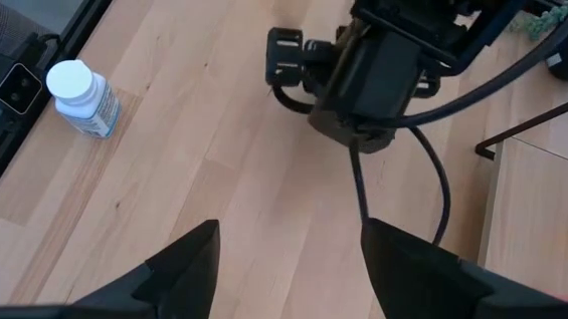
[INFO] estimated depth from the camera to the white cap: 30.0 cm
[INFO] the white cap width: 4.0 cm
